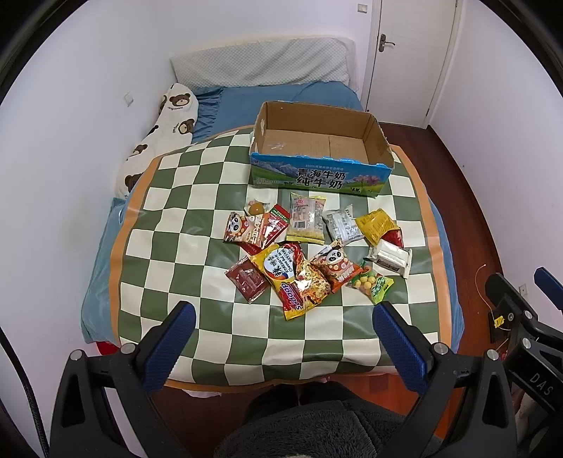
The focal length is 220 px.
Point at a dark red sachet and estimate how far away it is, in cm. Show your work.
Location: (246, 282)
Edge pixels: (235, 264), (260, 295)
Span in the image = √((260 − 235)² + (295 − 264)²) = 40 px
Real span ≈ 9.1 cm
Depth = focal length × real span ÷ span in the image = 220 × 9.1 ÷ 40 = 50.0 cm
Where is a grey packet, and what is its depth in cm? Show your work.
Location: (343, 225)
Edge pixels: (336, 210), (349, 243)
Span in the image = √((349 − 336)² + (243 − 210)²) = 35 px
Real span ≈ 8.7 cm
Depth = focal length × real span ÷ span in the image = 220 × 8.7 ÷ 35 = 54.7 cm
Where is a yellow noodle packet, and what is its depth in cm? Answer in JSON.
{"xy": [292, 280], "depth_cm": 46.1}
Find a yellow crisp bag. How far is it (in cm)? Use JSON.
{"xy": [377, 225], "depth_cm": 50.0}
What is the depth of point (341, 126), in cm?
60.2
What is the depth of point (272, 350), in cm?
41.0
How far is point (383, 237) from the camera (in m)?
0.50
